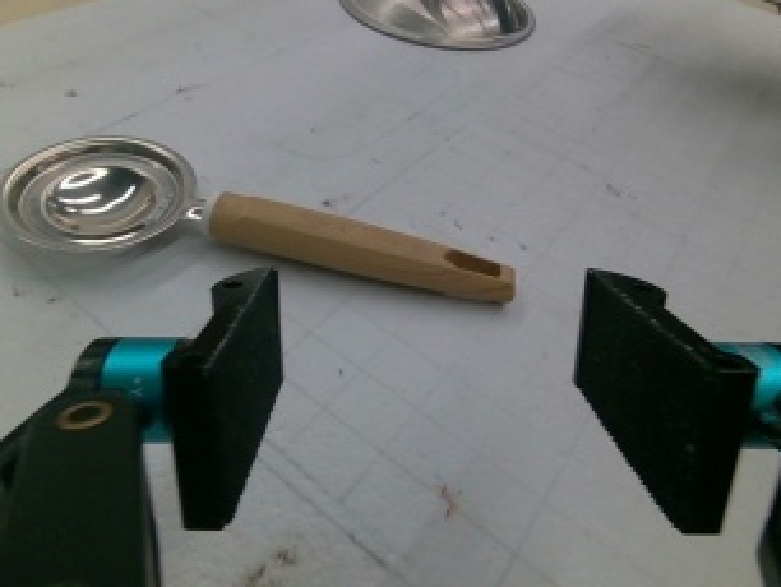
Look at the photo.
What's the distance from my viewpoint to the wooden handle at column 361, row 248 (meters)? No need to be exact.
0.21
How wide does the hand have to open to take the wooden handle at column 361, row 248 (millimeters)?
20
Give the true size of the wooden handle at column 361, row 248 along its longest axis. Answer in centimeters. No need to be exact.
12
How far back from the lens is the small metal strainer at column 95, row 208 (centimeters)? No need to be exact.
22
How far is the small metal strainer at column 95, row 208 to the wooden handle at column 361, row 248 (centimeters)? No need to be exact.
11
